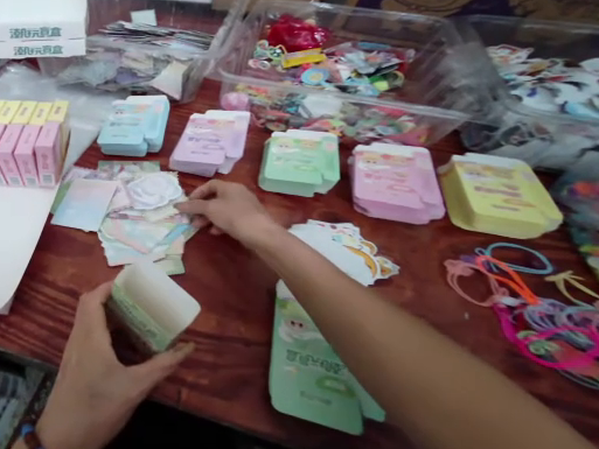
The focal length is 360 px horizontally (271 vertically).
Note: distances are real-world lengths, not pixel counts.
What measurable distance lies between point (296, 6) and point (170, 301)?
80.4 centimetres

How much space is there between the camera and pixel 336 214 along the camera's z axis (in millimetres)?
559

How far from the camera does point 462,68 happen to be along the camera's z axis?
0.68 m

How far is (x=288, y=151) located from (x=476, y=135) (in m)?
0.31

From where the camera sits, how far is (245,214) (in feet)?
1.29

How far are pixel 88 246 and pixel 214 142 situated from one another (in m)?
0.25

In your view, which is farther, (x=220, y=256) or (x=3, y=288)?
(x=220, y=256)

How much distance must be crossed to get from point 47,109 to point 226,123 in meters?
0.26

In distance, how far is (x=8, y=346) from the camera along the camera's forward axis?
30.5 centimetres

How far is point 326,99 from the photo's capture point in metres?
0.66

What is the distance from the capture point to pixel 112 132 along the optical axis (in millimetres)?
450

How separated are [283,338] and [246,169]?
28.3cm

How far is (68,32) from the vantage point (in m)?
0.35

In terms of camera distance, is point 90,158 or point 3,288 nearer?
point 3,288

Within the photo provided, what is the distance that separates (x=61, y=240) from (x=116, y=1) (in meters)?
0.79

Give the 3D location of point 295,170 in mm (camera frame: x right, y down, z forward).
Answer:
(1, -90, 520)

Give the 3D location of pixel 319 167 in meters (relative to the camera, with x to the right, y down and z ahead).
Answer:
(0.029, -0.096, 0.531)

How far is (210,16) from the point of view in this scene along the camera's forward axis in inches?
31.16

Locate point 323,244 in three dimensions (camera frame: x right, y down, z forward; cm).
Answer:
(2.4, 2.9, 49.9)

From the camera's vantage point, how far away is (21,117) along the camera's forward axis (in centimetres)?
35.4
